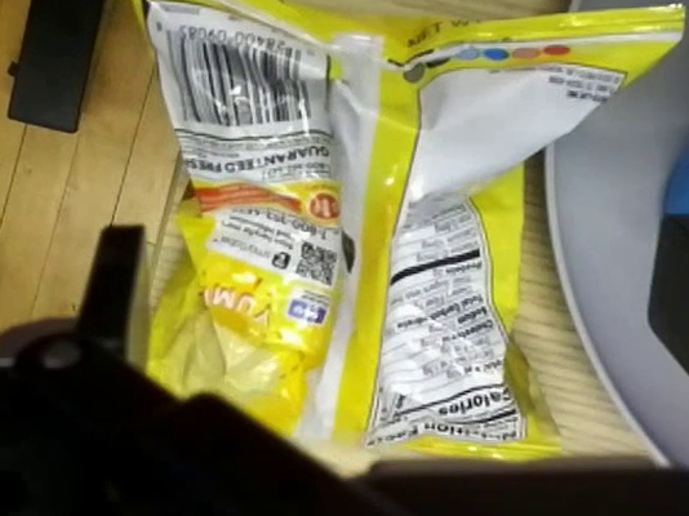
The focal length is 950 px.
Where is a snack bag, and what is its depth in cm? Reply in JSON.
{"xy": [361, 124], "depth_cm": 21.1}
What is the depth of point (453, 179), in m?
0.211
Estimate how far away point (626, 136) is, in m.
0.276
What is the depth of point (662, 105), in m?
0.275
